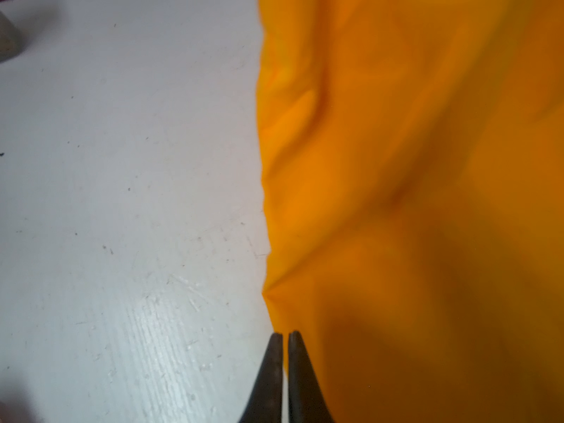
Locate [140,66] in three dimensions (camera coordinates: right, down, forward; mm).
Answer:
(-136, -131, 229)

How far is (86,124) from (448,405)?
32.3 cm

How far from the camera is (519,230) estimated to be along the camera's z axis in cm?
15.2

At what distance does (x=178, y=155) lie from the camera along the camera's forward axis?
0.644 feet

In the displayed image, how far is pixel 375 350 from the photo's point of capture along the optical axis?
145 mm

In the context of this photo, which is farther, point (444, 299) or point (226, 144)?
point (226, 144)

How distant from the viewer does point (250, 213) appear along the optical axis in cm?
17.9

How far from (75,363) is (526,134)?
32.2cm

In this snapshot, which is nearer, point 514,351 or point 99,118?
point 514,351

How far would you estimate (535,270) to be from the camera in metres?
0.146

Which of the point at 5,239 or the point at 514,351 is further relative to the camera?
the point at 5,239

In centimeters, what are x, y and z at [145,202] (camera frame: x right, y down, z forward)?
(-10.4, -0.6, 18.4)

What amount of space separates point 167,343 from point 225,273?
2.07 inches

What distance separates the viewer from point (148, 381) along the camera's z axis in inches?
5.79

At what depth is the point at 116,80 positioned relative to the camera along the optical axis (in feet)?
0.733

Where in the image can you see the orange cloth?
(443, 183)

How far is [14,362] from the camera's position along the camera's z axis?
0.494ft

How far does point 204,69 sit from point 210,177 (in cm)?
11.1
